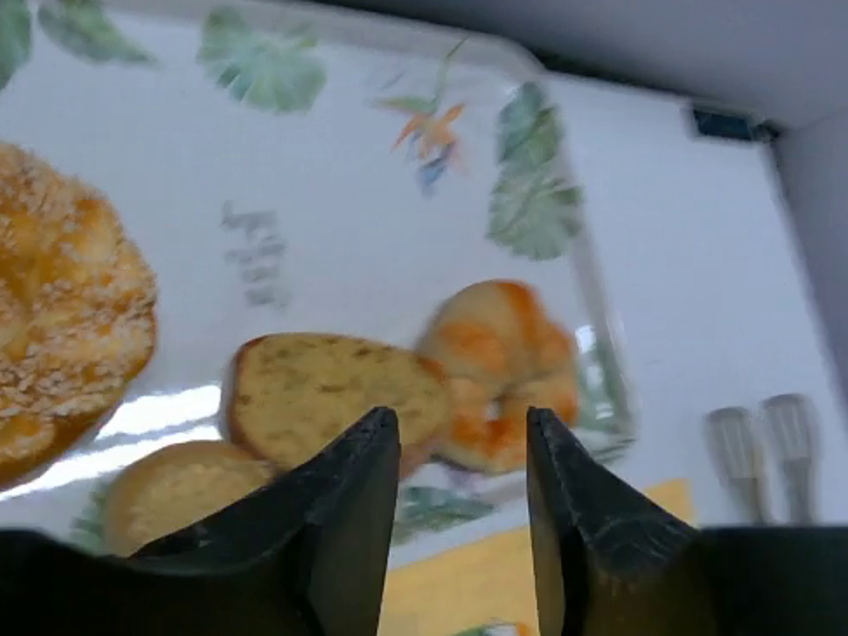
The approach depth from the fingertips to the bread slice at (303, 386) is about 3.7 inches.
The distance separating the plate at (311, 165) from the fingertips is 9.8 inches.
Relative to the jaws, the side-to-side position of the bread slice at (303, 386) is 3.0 inches to the left.
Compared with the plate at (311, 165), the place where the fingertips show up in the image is lower.
